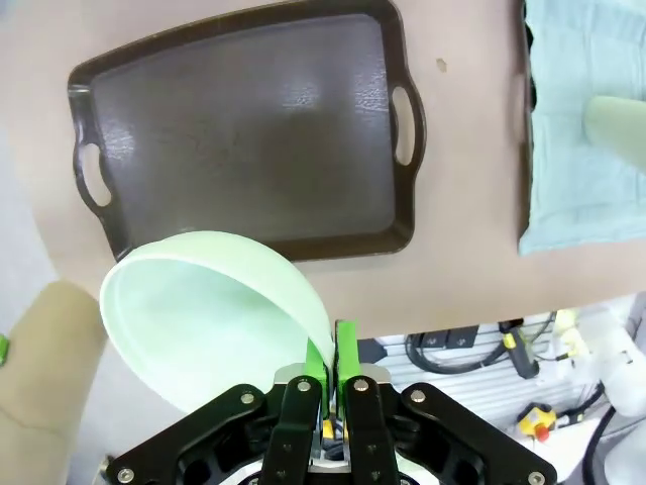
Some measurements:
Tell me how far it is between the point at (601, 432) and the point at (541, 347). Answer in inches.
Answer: 9.8 inches
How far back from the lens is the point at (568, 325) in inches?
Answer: 26.5 inches
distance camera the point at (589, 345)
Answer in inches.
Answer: 24.0 inches
